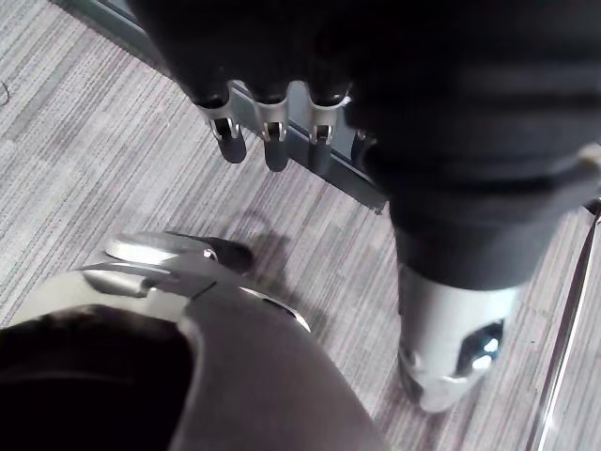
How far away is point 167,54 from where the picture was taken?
0.281 ft

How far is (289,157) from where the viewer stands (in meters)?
0.61

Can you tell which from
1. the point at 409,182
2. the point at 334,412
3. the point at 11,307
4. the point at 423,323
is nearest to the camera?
the point at 409,182

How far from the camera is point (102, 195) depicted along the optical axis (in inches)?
20.74

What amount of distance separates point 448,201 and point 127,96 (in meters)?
0.66

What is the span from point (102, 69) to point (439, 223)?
2.277 ft

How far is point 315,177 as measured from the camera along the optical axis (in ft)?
2.03

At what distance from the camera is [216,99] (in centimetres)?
11.5

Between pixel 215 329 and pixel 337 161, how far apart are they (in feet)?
1.38

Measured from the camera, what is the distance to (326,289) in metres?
0.61

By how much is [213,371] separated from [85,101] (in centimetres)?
62.3

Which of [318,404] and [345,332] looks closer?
[318,404]

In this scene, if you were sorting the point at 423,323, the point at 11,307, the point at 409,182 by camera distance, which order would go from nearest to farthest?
the point at 409,182 → the point at 423,323 → the point at 11,307

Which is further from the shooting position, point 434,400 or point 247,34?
point 434,400

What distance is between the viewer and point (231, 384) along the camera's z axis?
12.2cm

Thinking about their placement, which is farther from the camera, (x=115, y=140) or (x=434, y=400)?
(x=115, y=140)

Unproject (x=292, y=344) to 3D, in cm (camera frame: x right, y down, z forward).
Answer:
(-0.9, 6.3, 16.2)

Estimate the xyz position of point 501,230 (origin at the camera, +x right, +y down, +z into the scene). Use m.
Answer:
(0.046, -0.001, 0.068)

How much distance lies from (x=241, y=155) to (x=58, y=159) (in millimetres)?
534

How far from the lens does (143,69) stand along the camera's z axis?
548 mm

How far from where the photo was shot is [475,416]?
2.156ft

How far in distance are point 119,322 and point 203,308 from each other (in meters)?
0.04

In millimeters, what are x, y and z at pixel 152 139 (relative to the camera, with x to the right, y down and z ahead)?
(-301, -182, 548)
